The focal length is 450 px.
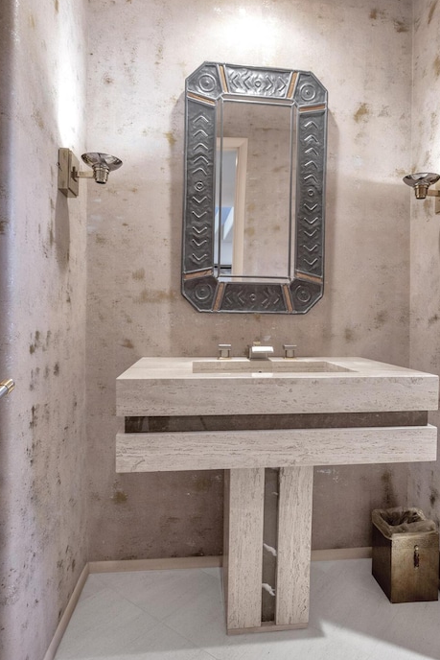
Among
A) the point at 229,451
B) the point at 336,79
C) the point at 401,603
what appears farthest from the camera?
the point at 336,79

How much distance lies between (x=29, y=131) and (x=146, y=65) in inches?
35.4

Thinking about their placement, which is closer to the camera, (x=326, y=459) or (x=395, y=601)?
(x=326, y=459)

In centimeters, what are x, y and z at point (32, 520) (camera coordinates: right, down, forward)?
(-53, 54, 129)

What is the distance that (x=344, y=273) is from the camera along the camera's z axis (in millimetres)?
1999

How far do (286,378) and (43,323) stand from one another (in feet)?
2.48

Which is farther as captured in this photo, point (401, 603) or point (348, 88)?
point (348, 88)

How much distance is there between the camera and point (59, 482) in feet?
5.12

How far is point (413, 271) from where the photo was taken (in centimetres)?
200

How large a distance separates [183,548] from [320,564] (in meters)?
0.62

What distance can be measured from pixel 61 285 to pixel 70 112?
637mm

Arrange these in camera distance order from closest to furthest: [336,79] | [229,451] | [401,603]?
[229,451], [401,603], [336,79]

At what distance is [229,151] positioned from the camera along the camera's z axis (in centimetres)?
189

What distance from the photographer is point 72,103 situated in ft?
5.50

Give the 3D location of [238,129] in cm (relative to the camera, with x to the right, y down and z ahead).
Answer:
(8, -85, 189)

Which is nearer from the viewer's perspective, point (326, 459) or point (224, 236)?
point (326, 459)

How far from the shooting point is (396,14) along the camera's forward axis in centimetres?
200

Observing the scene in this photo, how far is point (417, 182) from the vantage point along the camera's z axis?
1675mm

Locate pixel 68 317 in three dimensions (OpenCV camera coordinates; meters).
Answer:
(-0.55, -0.05, 1.67)

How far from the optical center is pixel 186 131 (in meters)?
1.89

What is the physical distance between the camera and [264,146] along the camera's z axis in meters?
1.90

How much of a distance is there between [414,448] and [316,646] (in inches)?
29.7

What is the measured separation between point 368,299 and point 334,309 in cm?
17
